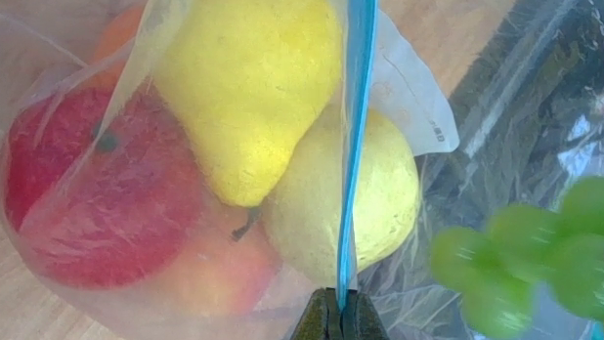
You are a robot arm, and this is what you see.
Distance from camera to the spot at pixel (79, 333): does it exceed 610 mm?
no
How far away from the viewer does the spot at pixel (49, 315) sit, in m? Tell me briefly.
The distance between the lens and the spot at pixel (49, 315) is 0.326 m.
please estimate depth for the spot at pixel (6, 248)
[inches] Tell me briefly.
From where the picture was taken, the spot at pixel (6, 248) is about 12.3 in away.
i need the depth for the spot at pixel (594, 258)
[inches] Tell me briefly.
The camera sees the spot at pixel (594, 258) at a depth of 5.3 in.
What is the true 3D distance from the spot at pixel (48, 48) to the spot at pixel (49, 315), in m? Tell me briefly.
Straight-line distance, the spot at pixel (48, 48) to the spot at pixel (49, 315): 0.132 m.
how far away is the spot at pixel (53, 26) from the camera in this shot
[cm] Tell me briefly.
The spot at pixel (53, 26) appears at a camera distance of 31.5 cm.
